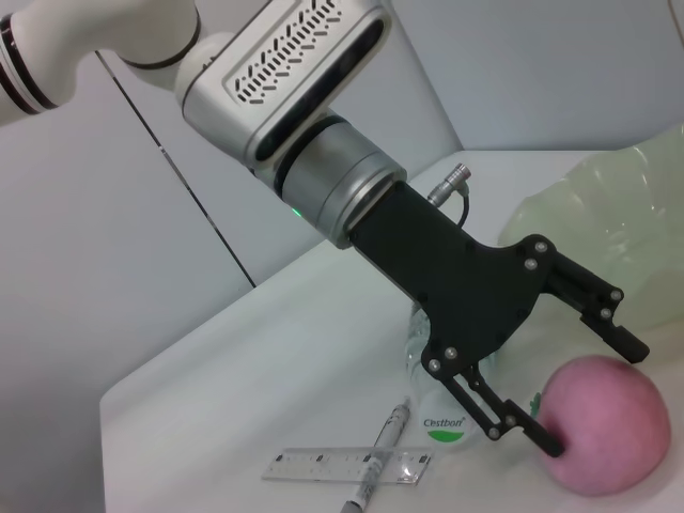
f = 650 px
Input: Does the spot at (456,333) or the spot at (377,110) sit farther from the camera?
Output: the spot at (377,110)
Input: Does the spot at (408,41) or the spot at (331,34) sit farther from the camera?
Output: the spot at (408,41)
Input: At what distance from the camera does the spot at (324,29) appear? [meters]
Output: about 0.31 m
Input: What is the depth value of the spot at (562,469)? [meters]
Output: about 0.32 m
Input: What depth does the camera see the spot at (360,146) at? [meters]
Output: about 0.34 m
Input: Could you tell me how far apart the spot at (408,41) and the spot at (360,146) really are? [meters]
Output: about 0.62 m
